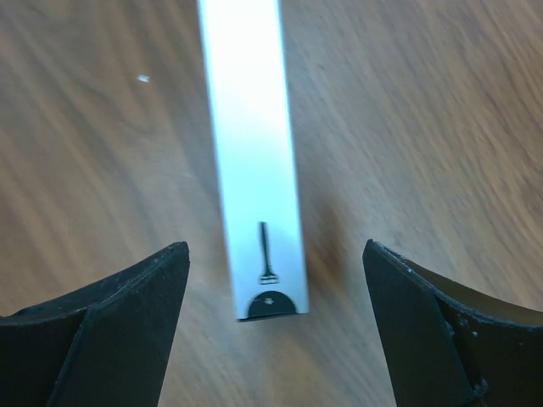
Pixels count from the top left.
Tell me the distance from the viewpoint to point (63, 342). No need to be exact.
64 mm
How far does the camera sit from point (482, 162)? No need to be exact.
194 mm
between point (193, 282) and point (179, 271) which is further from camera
point (193, 282)
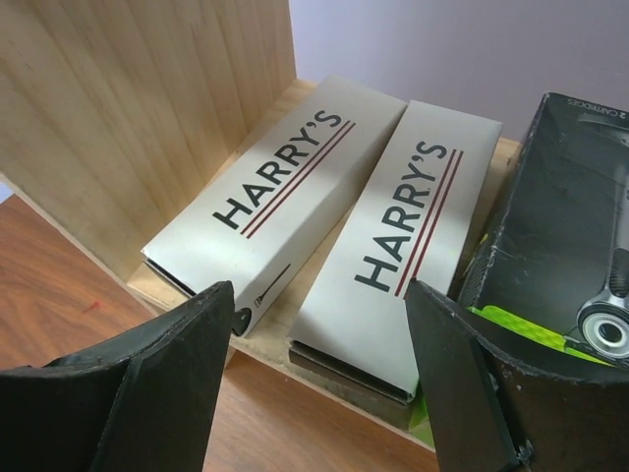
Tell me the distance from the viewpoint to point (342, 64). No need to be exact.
375 mm
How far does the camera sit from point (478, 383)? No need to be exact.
81 mm
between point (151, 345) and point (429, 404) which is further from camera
point (429, 404)
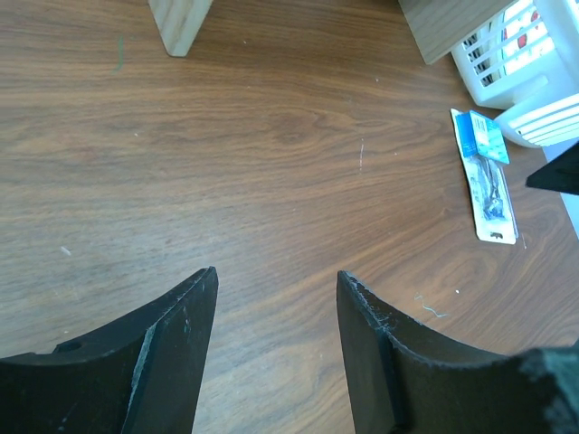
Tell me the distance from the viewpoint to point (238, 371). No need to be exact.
245 mm
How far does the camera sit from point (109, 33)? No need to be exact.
258 mm
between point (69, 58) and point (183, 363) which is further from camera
point (69, 58)
